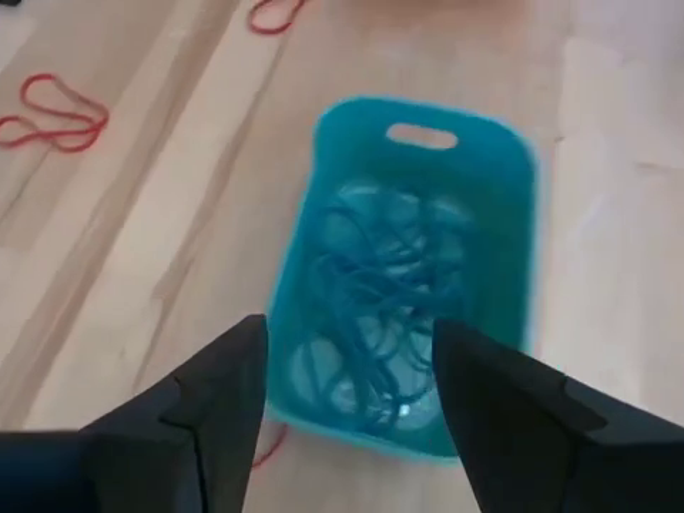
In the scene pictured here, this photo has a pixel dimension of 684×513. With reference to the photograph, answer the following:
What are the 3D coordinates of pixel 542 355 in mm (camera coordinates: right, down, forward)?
(98, 49, 235)

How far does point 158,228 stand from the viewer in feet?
0.841

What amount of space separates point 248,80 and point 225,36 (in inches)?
1.88

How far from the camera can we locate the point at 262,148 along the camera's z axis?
28.4cm

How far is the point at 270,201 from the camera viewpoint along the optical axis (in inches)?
10.51

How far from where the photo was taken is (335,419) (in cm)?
21.0

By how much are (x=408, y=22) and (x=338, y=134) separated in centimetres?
15.9

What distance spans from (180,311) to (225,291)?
0.026m

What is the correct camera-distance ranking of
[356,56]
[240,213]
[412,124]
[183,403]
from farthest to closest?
[356,56], [240,213], [412,124], [183,403]

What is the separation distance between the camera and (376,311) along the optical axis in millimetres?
235

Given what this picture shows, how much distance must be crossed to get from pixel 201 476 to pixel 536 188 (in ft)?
0.619

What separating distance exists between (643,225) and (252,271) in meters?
0.219

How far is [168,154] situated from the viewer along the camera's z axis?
10.98 inches

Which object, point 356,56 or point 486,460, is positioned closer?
point 486,460

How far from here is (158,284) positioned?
242 millimetres

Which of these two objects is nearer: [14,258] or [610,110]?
[14,258]

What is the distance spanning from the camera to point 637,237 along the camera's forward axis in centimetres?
26.7

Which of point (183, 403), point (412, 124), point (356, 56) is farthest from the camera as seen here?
point (356, 56)

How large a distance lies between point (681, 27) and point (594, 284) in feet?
0.737

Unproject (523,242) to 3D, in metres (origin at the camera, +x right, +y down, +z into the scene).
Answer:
(0.077, -0.006, 0.203)

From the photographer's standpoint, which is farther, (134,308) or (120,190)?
(120,190)

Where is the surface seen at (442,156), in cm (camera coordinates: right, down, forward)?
(5.1, -5.2, 24.2)

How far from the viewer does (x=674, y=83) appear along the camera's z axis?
32.0cm
